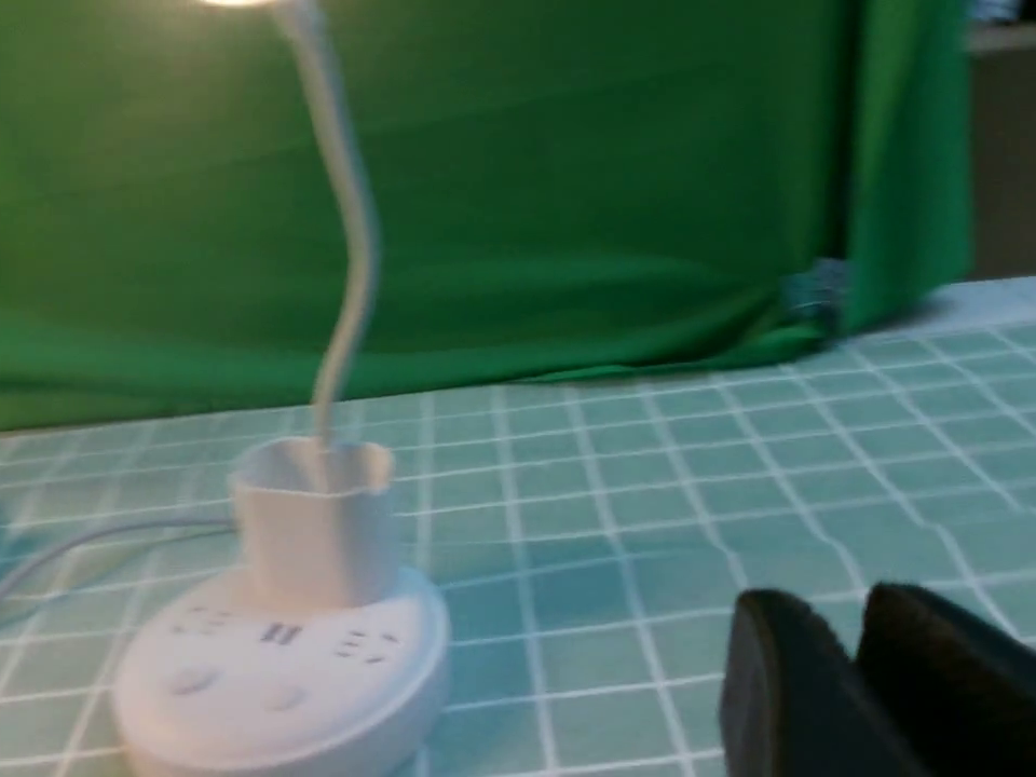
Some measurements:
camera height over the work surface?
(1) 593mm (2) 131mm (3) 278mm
(3) 278mm
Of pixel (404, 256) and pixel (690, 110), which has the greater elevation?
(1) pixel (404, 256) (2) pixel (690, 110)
(2) pixel (690, 110)
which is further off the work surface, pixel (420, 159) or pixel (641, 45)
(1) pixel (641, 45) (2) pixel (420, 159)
(1) pixel (641, 45)
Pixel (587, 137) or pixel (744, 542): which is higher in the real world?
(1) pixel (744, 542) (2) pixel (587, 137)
(2) pixel (587, 137)
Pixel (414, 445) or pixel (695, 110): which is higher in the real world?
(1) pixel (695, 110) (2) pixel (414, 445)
(1) pixel (695, 110)
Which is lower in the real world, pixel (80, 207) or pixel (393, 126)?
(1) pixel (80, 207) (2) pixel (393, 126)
(1) pixel (80, 207)
